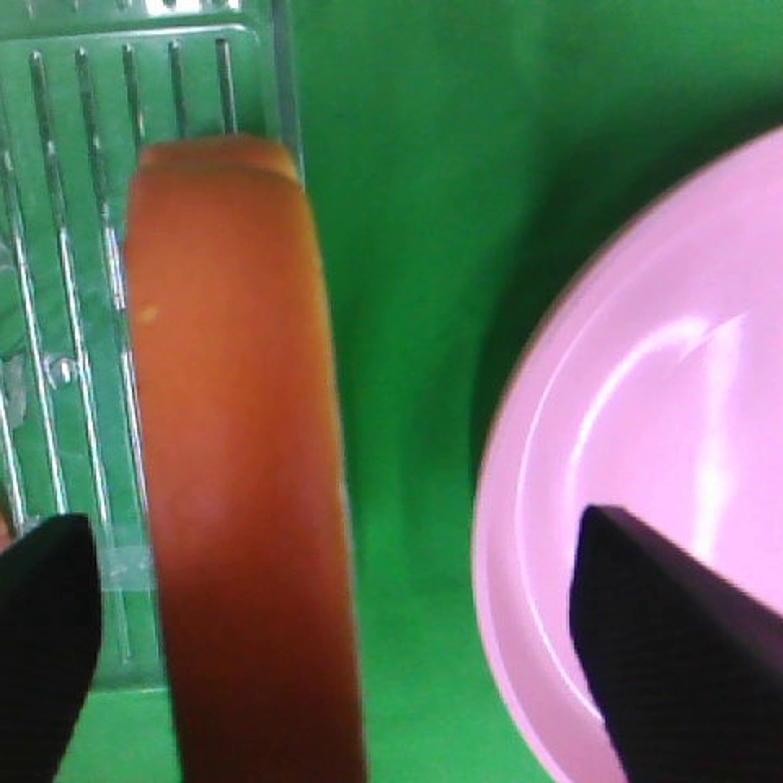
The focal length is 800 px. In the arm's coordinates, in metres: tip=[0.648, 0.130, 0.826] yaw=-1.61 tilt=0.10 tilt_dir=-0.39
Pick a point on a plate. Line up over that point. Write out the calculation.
Plate: pixel (682, 392)
Where the gripper would land: (332, 567)
Gap right in the image: about 0.094 m
Gap up in the image: about 0.001 m
Image right, in the arm's axes = (cos(yaw), sin(yaw)) = (cos(-1.61), sin(-1.61)) = (-0.039, -0.999)
Image up, in the arm's axes = (-sin(yaw), cos(yaw)) = (0.999, -0.039)
Move = gap right * image right + gap up * image up = 0.094 * (-0.039, -0.999) + 0.001 * (0.999, -0.039) = (-0.003, -0.094) m
Target = tip + move = (0.648, 0.130) + (-0.003, -0.094) = (0.645, 0.036) m
Distance to move = sqrt((-0.003)^2 + (-0.094)^2) = 0.094 m
Lined up to begin with (within 0.02 m)? 0.094 >= 0.02, so no
